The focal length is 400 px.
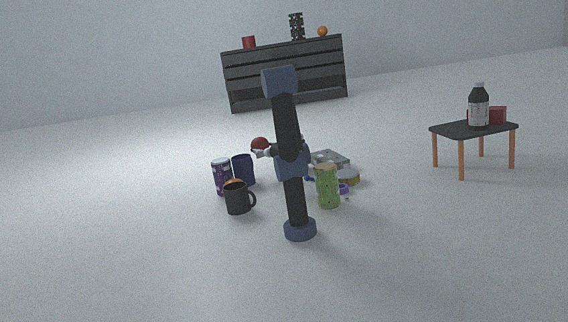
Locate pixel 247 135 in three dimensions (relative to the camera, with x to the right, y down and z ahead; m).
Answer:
(-0.194, -0.134, 2.145)

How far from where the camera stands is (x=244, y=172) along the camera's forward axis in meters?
1.392

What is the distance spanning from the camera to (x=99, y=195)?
1570 millimetres

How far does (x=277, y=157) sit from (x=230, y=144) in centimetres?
110.5

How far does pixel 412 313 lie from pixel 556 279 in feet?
0.898

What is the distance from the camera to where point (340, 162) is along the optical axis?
1392 millimetres

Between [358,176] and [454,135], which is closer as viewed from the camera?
[454,135]

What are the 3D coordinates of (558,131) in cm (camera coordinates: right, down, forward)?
(100.4, -10.9, 147.0)

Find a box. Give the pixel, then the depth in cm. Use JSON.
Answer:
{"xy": [330, 157], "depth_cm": 144.6}

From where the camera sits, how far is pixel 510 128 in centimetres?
116.1

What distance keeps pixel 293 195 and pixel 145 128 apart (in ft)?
6.983

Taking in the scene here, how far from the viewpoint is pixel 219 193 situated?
53.28 inches

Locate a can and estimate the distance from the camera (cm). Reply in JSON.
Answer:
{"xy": [348, 176], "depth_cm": 126.2}

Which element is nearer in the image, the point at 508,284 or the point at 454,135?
the point at 508,284

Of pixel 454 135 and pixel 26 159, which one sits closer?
pixel 454 135

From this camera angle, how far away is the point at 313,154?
1.516 m

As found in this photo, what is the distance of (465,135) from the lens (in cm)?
115.8

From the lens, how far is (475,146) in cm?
145.0

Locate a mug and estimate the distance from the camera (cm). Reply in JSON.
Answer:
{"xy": [238, 198], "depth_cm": 118.2}

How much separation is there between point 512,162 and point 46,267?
135.1cm
